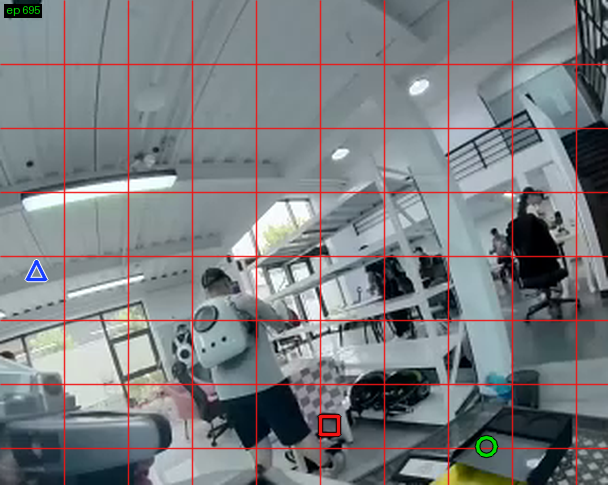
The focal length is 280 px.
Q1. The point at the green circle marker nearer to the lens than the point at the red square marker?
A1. Yes

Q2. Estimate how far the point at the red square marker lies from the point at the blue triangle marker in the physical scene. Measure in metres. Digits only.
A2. 4.25

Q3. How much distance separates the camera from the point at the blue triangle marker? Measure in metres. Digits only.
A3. 2.99

